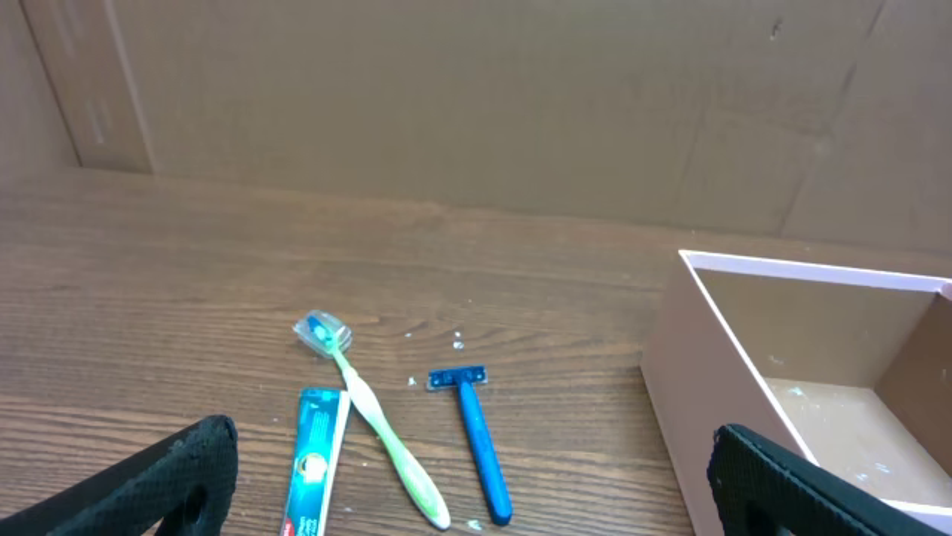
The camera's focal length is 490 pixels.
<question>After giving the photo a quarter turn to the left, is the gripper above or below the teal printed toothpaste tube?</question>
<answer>above</answer>
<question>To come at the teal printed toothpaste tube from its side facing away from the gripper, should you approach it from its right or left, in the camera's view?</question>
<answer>left</answer>
